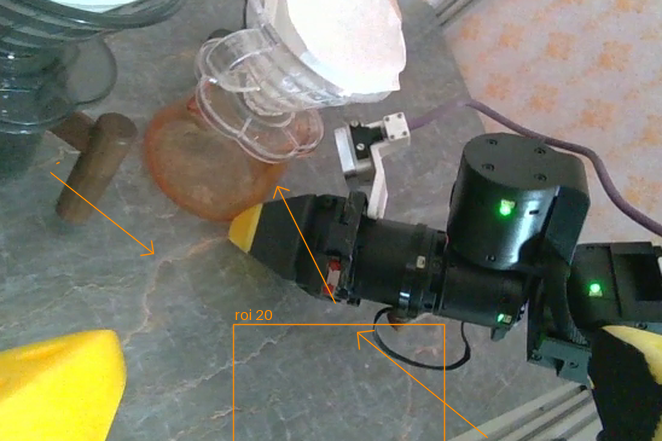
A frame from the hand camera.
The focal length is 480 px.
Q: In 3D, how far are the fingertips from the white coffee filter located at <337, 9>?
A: around 0.21 m
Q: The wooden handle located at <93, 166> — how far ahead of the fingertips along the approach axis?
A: around 0.15 m
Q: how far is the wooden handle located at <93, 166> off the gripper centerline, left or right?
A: left 0.13 m
